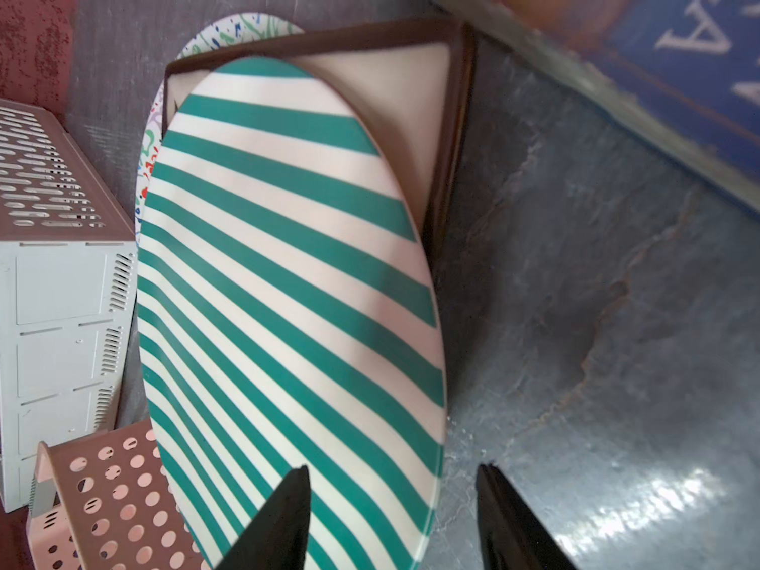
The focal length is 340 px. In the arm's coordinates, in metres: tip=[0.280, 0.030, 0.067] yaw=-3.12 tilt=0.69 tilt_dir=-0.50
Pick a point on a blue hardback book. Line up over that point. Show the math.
Blue hardback book: pixel (746, 78)
Going straight down, the gripper lands at: (416, 462)
Offset right in the image ≈ 0.067 m
Offset up in the image ≈ 0.098 m
Image right, in the arm's axes = (cos(yaw), sin(yaw)) = (cos(-3.12), sin(-3.12)) = (-1.000, -0.022)
Image up, in the arm's axes = (-sin(yaw), cos(yaw)) = (0.022, -1.000)
Move = offset right · image right + offset up · image up = 0.067 · (-1.000, -0.022) + 0.098 · (0.022, -1.000) = (-0.065, -0.099) m
Target = tip + move = (0.280, 0.030) + (-0.065, -0.099) = (0.215, -0.069) m
Distance to move = √((-0.065)² + (-0.099)²) = 0.118 m
Lined up before moving (within 0.02 m)? 0.118 ≥ 0.02, so no
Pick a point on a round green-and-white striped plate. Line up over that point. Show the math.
Round green-and-white striped plate: pixel (288, 293)
Going straight down, the gripper lands at: (416, 462)
Offset right in the image ≈ -0.067 m
Offset up in the image ≈ 0.043 m
Image right, in the arm's axes = (cos(yaw), sin(yaw)) = (cos(-3.12), sin(-3.12)) = (-1.000, -0.022)
Image up, in the arm's axes = (-sin(yaw), cos(yaw)) = (0.022, -1.000)
Move = offset right · image right + offset up · image up = -0.067 · (-1.000, -0.022) + 0.043 · (0.022, -1.000) = (0.068, -0.042) m
Target = tip + move = (0.280, 0.030) + (0.068, -0.042) = (0.348, -0.012) m
Distance to move = √(0.068² + (-0.042)²) = 0.080 m
Lined up before moving (within 0.02 m)? 0.080 ≥ 0.02, so no
